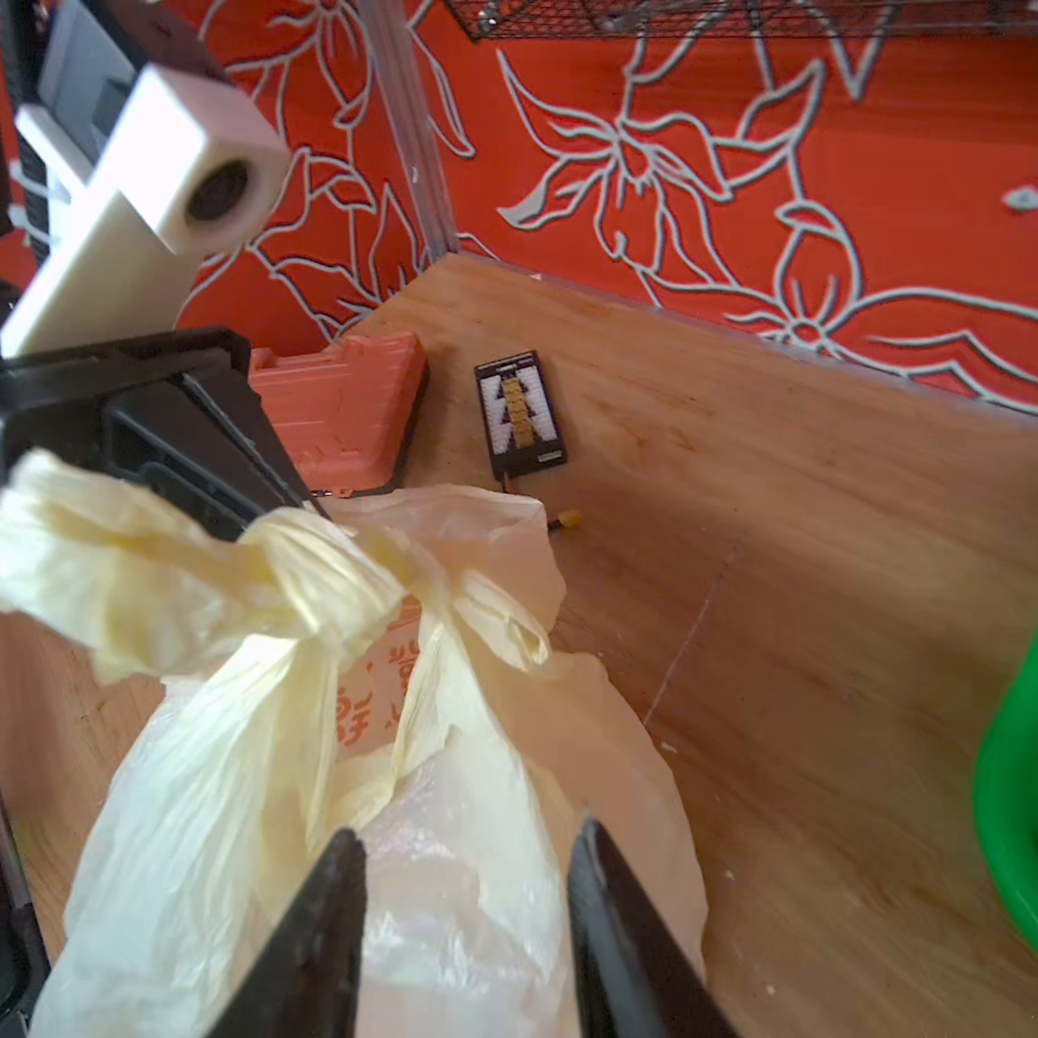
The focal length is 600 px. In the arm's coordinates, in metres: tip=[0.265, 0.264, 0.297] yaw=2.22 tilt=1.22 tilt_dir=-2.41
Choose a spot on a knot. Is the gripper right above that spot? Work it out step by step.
Knot: at (326, 570)
Spot straight below the gripper: (599, 1035)
Gap right in the image ≈ -0.032 m
Gap up in the image ≈ 0.054 m
Image right, in the arm's axes = (cos(yaw), sin(yaw)) = (cos(2.22), sin(2.22)) = (-0.605, 0.797)
Image up, in the arm's axes = (-sin(yaw), cos(yaw)) = (-0.797, -0.605)
Move = gap right × image right + gap up × image up = -0.032 × (-0.605, 0.797) + 0.054 × (-0.797, -0.605) = (-0.024, -0.058) m
Target = tip + move = (0.265, 0.264) + (-0.024, -0.058) = (0.241, 0.206) m
Length of the move = √((-0.024)² + (-0.058)²) = 0.063 m
Lined up (within 0.02 m)? 0.063 ≥ 0.02, so no
